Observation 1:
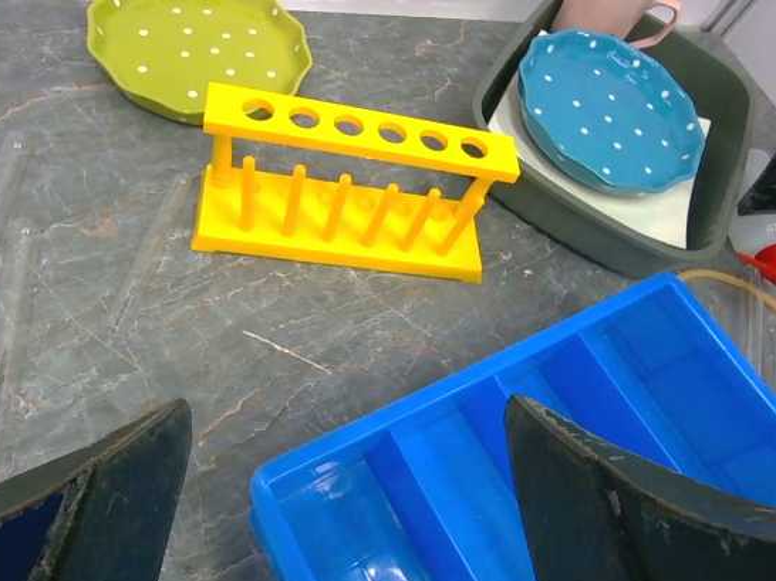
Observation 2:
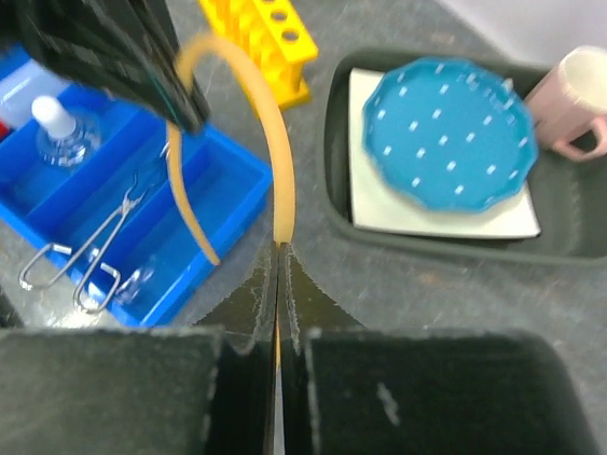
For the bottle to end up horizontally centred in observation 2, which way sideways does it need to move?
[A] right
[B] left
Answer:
A
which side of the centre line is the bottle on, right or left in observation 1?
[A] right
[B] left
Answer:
A
